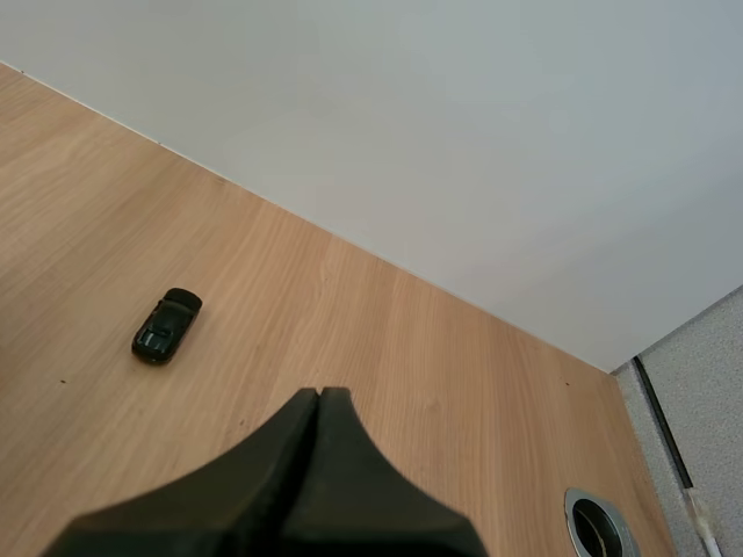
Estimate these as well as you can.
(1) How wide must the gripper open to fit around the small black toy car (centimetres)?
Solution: About 2.7cm
